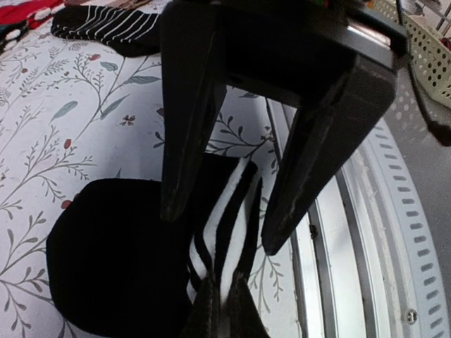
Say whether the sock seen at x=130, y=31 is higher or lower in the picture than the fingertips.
higher
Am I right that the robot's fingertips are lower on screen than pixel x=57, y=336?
no
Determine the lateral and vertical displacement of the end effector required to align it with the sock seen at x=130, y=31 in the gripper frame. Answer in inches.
left by 3.9 and up by 4.8
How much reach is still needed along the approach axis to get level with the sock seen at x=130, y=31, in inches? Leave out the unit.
7.5
